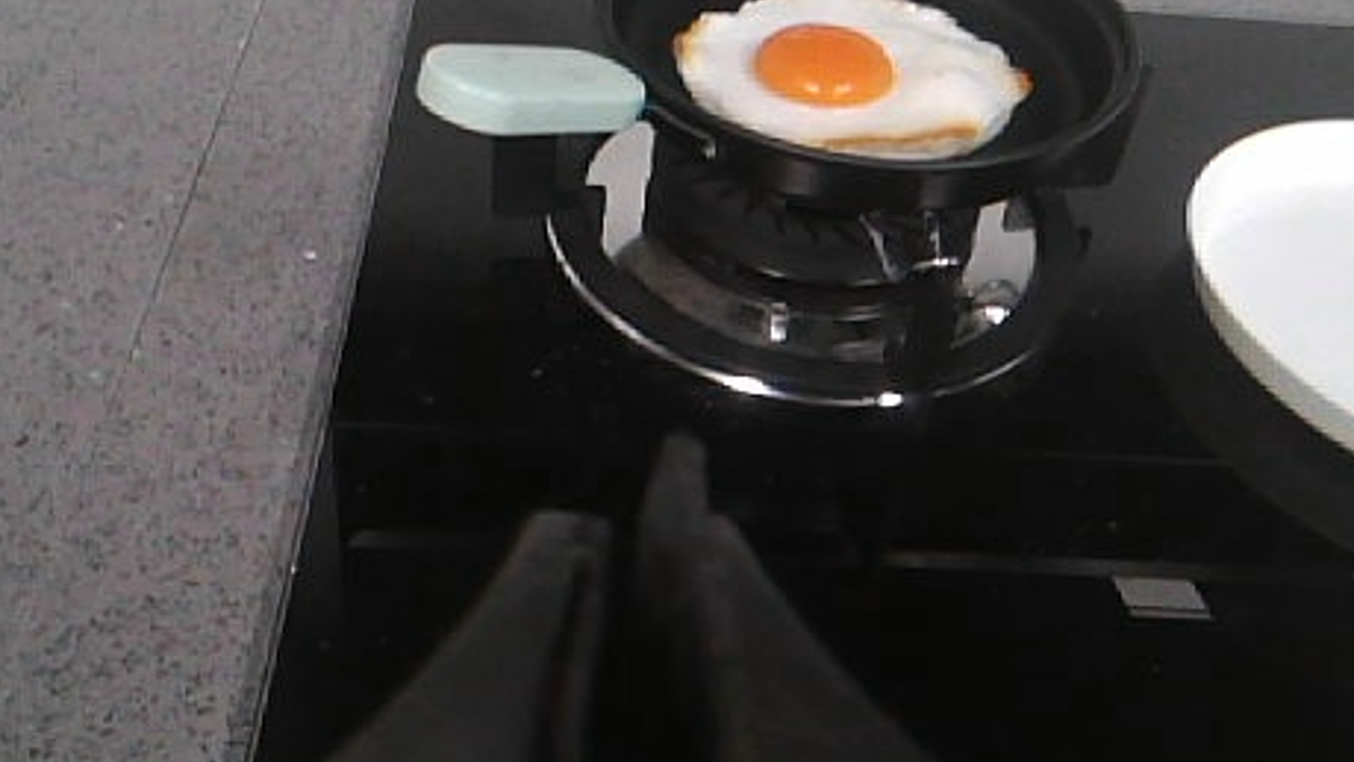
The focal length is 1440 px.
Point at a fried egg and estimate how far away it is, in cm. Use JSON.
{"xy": [825, 69], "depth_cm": 42.8}
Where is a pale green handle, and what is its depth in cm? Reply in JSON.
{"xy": [484, 86], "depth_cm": 33.3}
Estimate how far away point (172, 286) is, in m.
0.448
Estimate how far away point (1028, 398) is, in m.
0.436
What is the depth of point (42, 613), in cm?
35.5
